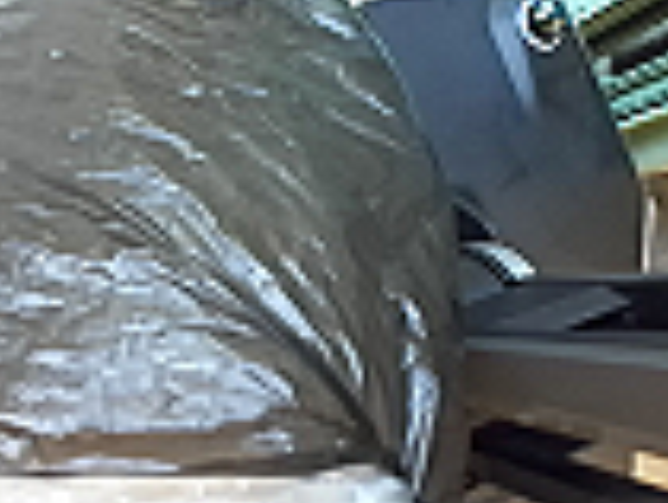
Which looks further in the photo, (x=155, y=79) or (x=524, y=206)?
(x=524, y=206)

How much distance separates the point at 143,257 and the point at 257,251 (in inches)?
1.03

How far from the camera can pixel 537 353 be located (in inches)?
7.64

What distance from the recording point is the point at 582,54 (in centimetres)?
62.2

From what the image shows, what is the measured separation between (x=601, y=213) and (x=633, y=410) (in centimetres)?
46.1

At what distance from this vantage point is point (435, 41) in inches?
21.84

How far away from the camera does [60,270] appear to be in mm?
126

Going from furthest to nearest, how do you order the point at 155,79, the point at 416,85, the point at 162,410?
the point at 416,85
the point at 155,79
the point at 162,410

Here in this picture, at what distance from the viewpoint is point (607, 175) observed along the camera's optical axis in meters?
0.602

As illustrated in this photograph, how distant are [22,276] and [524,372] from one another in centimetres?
15.5

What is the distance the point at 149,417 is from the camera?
0.113 metres

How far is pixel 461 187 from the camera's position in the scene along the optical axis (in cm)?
53.1

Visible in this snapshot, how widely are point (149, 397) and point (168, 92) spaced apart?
0.086m

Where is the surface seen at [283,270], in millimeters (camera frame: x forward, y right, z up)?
(133, -12, -4)

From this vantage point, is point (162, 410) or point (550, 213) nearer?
point (162, 410)

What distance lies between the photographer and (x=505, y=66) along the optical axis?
22.90 inches

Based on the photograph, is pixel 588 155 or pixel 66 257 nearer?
pixel 66 257

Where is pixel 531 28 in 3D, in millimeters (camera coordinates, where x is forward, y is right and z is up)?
(593, 193, 220)

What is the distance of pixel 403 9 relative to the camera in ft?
1.792

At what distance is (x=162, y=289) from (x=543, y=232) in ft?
1.612

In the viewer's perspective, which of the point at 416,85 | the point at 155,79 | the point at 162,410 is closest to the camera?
the point at 162,410

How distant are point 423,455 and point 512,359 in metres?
0.073

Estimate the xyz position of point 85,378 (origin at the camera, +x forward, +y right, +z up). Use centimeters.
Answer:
(11.5, -5.1, -2.6)
